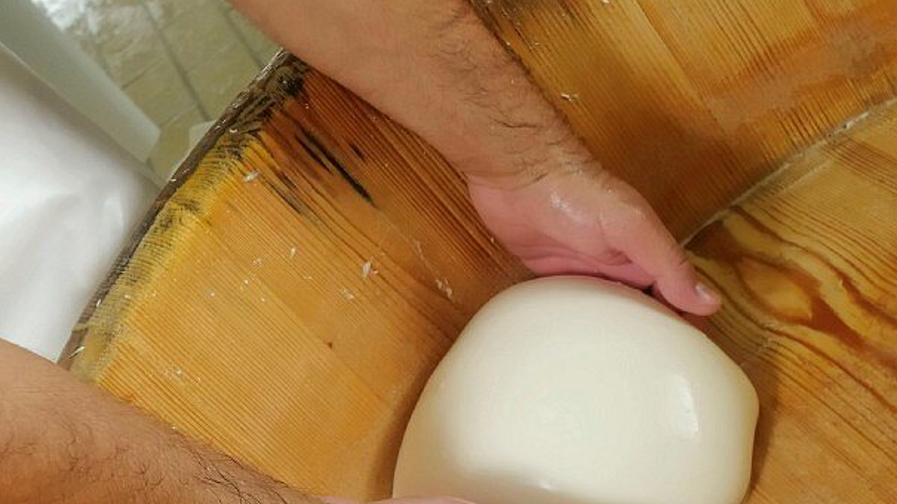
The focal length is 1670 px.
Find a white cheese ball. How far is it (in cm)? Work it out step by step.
Location: (586, 417)
Endpoints: (423, 393), (752, 442)
Span in the image = sqrt((752 - 423)^2 + (442 - 393)^2) = 333 px
True span ≈ 18.0 cm
Distance = focal length * true span / span in the image = 1670 * 18.0 / 333 = 90.3 cm
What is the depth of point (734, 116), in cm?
100.4
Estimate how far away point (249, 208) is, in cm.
88.5
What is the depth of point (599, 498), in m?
0.89
